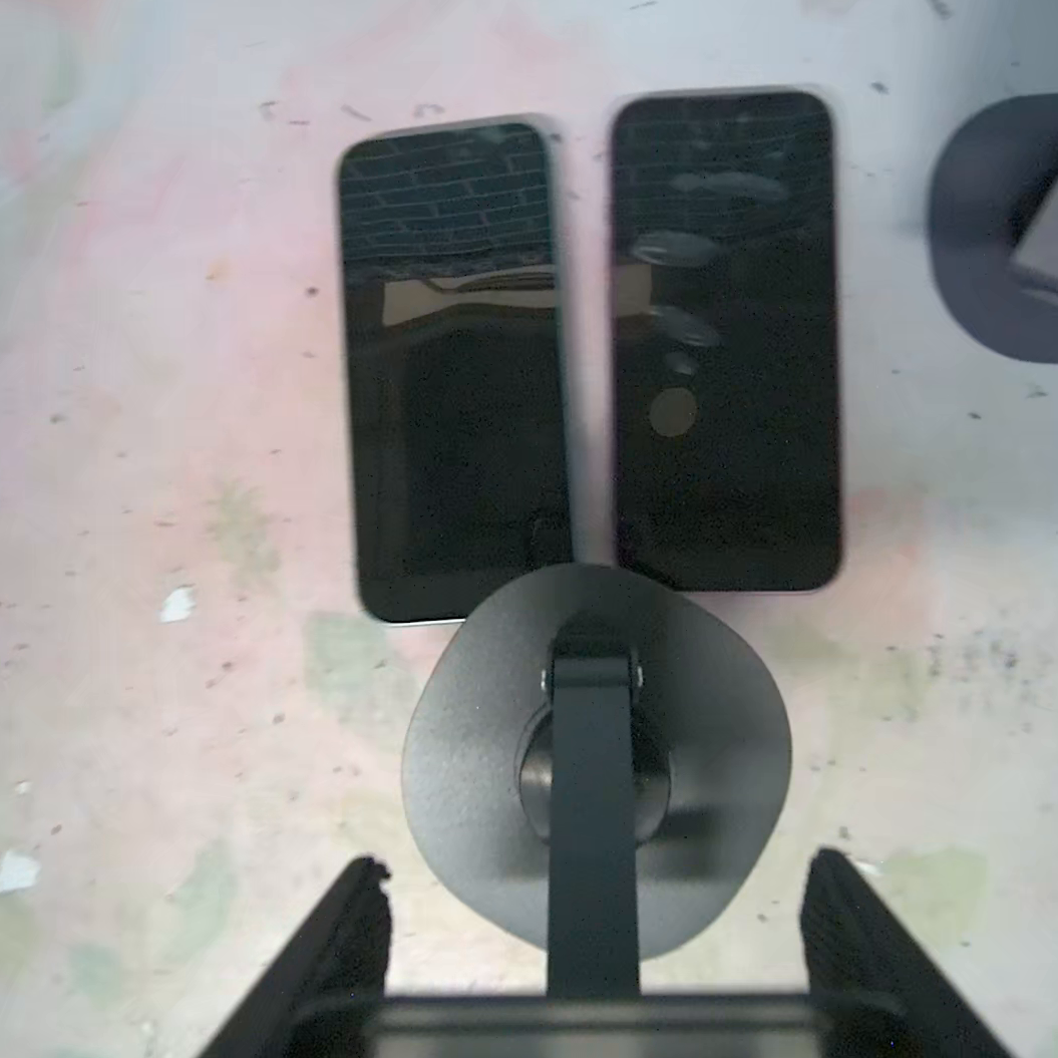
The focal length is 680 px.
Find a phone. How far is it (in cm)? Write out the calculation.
Location: (721, 161)
Edge pixels: (720, 93), (730, 589)
Apparent size = √((730 - 720)² + (589 - 93)²) = 496 px
True size ≈ 14.6 cm
Distance from the camera = focal length × true size / apparent size = 680 × 14.6 / 496 = 20.0 cm
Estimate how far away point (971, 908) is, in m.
0.203
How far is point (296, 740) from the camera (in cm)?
21.6
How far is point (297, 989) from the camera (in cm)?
6.7
